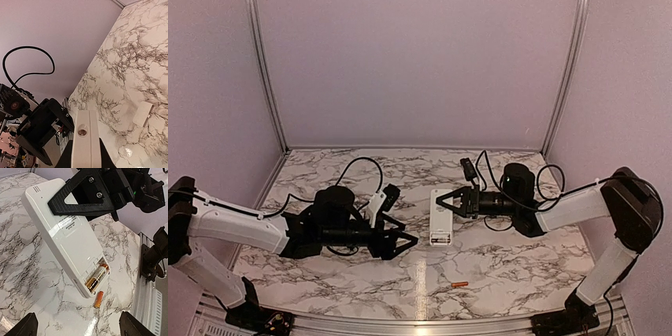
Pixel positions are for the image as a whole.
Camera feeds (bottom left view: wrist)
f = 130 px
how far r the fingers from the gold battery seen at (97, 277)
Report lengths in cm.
Around 6.8 cm.

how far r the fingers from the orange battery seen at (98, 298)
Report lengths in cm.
Around 19.8 cm.

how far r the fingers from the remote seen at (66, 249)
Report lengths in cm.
Around 6.7 cm.

